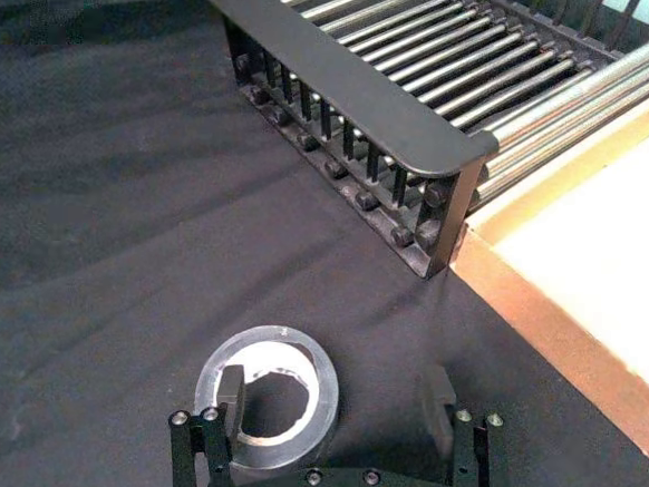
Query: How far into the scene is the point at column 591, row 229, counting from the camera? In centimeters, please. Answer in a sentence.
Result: The camera is separated from the point at column 591, row 229 by 24.9 centimeters.
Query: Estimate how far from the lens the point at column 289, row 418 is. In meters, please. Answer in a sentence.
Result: The camera sees the point at column 289, row 418 at a depth of 0.198 meters.
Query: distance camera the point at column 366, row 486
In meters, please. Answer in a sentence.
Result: The point at column 366, row 486 is at a depth of 0.117 meters.
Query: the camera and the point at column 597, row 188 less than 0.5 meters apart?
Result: yes
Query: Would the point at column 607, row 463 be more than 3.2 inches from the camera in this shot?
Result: yes
